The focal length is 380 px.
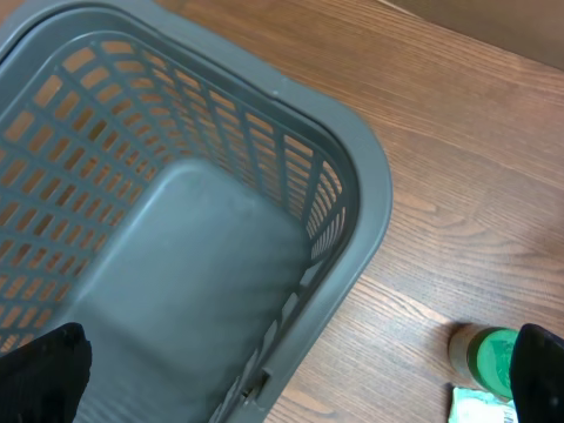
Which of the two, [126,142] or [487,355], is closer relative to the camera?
[487,355]

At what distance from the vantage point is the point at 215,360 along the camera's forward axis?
1.491 ft

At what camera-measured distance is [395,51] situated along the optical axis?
0.556 m

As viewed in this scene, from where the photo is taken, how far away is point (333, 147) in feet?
0.792

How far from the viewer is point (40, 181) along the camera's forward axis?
1.178ft

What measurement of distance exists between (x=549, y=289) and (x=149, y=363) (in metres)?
0.494

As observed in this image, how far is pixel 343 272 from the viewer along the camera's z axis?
0.700 ft

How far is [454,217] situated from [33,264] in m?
0.497

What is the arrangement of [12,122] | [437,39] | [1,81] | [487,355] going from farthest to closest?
[437,39]
[487,355]
[12,122]
[1,81]

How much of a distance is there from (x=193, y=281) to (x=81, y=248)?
0.451 ft

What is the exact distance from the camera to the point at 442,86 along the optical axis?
0.536 meters

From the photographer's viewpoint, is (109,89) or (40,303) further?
(40,303)

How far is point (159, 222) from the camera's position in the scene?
50.0 centimetres

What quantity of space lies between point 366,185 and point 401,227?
293mm

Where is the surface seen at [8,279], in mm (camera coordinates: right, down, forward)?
(-272, 67, 376)

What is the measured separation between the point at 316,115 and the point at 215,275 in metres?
0.298

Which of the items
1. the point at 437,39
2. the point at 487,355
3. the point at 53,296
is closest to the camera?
the point at 487,355

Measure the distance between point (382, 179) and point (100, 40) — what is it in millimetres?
248

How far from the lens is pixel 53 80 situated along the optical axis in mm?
327

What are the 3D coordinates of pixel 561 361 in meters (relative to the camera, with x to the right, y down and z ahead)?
(0.058, 0.031, 0.078)

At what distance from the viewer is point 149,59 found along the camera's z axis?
0.310 metres

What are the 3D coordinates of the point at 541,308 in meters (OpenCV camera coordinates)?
(0.314, 0.117, 0.458)
